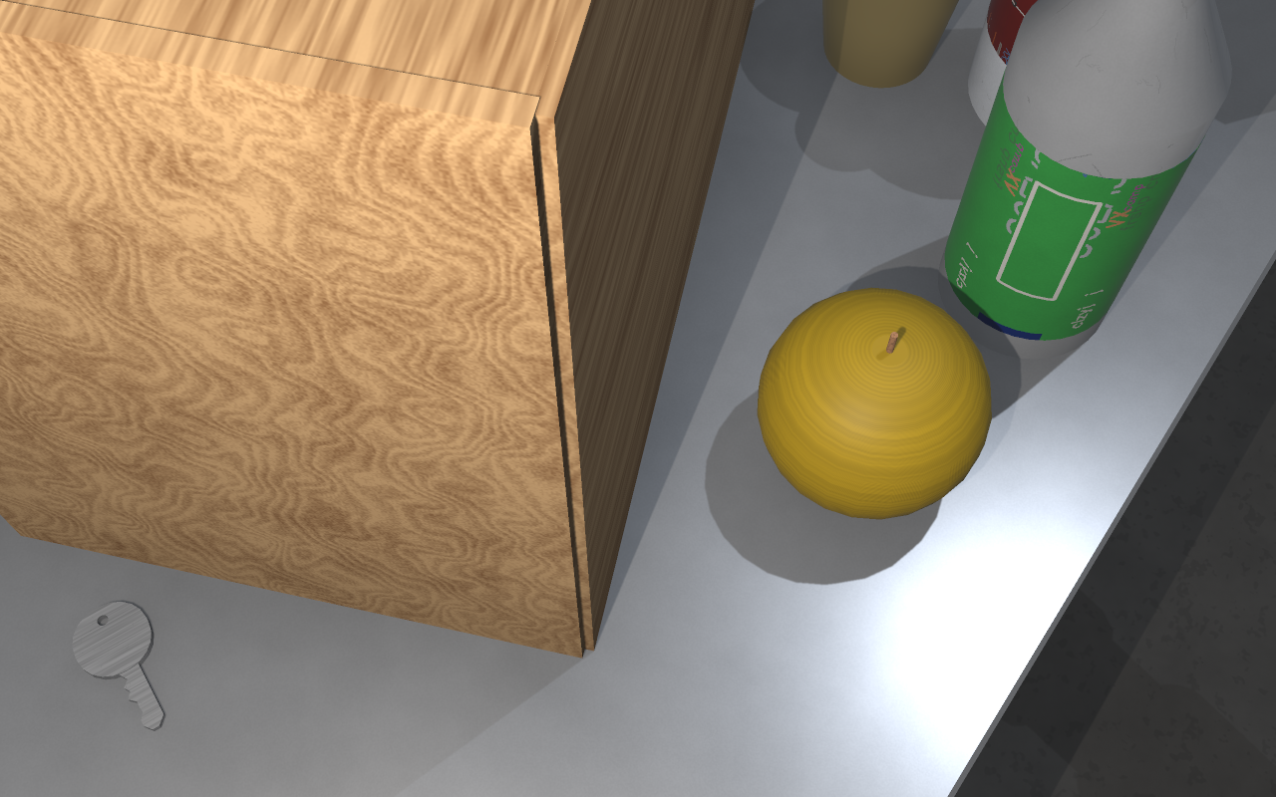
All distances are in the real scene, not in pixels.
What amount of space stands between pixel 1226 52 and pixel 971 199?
0.11 m

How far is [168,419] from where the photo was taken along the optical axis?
413mm

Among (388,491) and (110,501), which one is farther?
(110,501)

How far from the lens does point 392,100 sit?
0.26 metres

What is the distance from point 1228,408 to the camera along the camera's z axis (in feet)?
4.25

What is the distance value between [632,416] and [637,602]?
0.08 m

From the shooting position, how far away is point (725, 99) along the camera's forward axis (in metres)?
0.61

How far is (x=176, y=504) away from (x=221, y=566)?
0.178 ft

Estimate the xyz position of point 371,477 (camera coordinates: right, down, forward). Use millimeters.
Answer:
(-77, 23, 418)

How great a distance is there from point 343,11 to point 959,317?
1.200 feet

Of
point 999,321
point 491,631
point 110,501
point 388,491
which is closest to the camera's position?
point 388,491

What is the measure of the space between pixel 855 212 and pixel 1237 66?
0.20 meters

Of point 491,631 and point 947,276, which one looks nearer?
point 491,631

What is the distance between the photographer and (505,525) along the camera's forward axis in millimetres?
427

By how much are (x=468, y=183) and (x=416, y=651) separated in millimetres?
285

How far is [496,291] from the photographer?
1.016 ft

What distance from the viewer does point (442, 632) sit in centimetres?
52.8

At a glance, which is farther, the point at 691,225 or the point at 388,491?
the point at 691,225

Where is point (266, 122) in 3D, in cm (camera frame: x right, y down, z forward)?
(-7.0, -5.2, 27.4)

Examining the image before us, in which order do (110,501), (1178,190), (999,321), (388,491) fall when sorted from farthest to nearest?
(1178,190) > (999,321) > (110,501) > (388,491)

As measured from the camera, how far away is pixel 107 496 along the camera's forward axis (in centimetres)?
48.4

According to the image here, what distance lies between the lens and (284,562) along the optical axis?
50.3 centimetres

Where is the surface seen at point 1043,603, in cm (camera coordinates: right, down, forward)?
(14.9, 7.5, 53.4)
